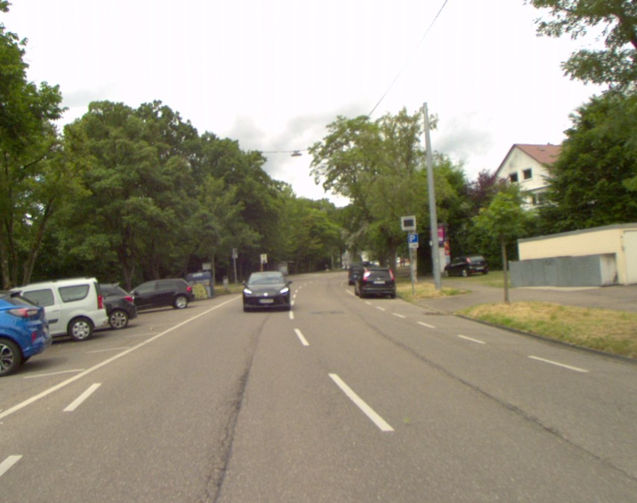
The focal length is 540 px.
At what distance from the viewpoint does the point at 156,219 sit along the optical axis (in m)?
28.7

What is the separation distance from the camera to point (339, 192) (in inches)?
1588

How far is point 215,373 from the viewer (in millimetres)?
8701

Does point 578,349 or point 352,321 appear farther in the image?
point 352,321

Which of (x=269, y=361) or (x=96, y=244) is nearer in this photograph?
(x=269, y=361)

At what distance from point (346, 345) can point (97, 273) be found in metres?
40.0

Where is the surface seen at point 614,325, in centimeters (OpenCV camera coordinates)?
(591, 155, 1200)

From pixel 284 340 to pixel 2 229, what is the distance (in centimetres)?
1399

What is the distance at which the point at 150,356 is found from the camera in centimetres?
1051

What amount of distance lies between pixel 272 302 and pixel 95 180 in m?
14.3

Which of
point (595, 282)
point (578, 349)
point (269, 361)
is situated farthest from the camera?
point (595, 282)

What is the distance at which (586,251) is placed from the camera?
80.3 feet

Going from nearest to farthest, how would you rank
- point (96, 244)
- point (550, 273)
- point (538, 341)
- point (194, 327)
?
point (538, 341)
point (194, 327)
point (550, 273)
point (96, 244)

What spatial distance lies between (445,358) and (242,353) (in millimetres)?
3865

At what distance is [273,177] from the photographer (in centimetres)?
6461

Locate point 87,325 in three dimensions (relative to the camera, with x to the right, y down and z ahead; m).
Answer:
(-6.07, 1.91, 13.33)

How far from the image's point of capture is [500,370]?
9022mm

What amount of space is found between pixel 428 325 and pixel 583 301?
615cm

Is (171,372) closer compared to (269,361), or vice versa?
(171,372)

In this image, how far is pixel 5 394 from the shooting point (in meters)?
7.43

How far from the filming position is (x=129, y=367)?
9341 millimetres

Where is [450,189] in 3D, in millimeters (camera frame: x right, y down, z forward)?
(9098, -4411, 41418)

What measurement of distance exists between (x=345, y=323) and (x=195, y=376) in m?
8.34
